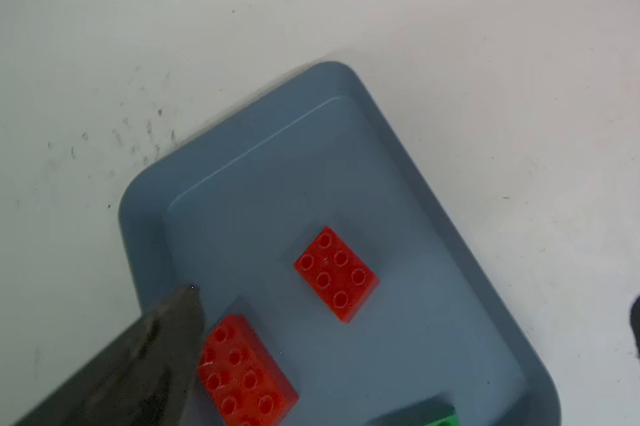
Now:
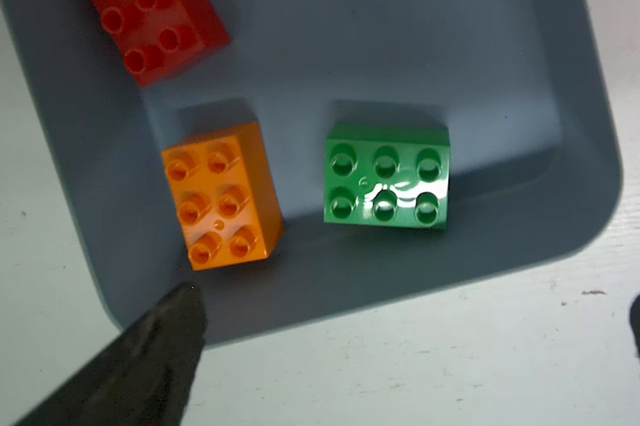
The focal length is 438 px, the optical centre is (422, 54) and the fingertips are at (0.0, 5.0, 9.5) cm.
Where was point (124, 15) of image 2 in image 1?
[235, 400]
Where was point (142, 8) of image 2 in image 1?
[246, 390]
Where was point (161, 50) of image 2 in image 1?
[260, 417]
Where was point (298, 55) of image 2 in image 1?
[345, 390]
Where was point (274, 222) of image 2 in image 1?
out of view
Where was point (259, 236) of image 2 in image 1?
out of view
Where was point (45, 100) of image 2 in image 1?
out of view
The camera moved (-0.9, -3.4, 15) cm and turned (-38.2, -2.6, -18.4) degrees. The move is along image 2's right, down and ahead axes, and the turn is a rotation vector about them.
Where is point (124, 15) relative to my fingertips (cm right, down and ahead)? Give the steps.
Match in image 1: (235, 400)
Lens distortion: small
Without the rotation = (235, 400) rotated by (38.2, 2.6, 18.4) degrees = (253, 2)
Shift in x = 253 - 124 = 129 px
Pixels from centre = 253 - 422 = -169 px
Depth = (focal length · move right - pixels from centre · move ahead) / shift = (438 · (-0.9) - (-169) · 15) / 129 = (-394.2 - (-2535)) / 129 = 2140.8 / 129 = 16.6 cm
Right of the camera = (x - centre x) · depth / focal length = (124 - 422) · 16.6 / 438 = -11.3 cm
Down from the camera = (y - centre y) · depth / focal length = (15 - 54) · 16.6 / 438 = -1.5 cm
Offset = (right, down, depth) - fingertips = (-11.3, -1.5, 16.6) - (0.0, 5.0, 9.5) = (-11.3, -6.5, 7.1) cm
If I closed now, would that point be between the fingertips? no
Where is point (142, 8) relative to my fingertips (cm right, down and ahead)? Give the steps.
Match in image 1: (246, 390)
Lens distortion: small
Without the rotation = (246, 390) rotated by (38.2, 2.6, 18.4) degrees = (262, -2)
Shift in x = 262 - 142 = 120 px
Pixels from centre = 262 - 422 = -160 px
Depth = (focal length · move right - pixels from centre · move ahead) / shift = (438 · (-0.9) - (-160) · 15) / 120 = (-394.2 - (-2400)) / 120 = 2005.8 / 120 = 16.7 cm
Right of the camera = (x - centre x) · depth / focal length = (142 - 422) · 16.7 / 438 = -10.7 cm
Down from the camera = (y - centre y) · depth / focal length = (8 - 54) · 16.7 / 438 = -1.8 cm
Offset = (right, down, depth) - fingertips = (-10.7, -1.8, 16.7) - (0.0, 5.0, 9.5) = (-10.7, -6.8, 7.2) cm
If I closed now, would that point be between the fingertips? no
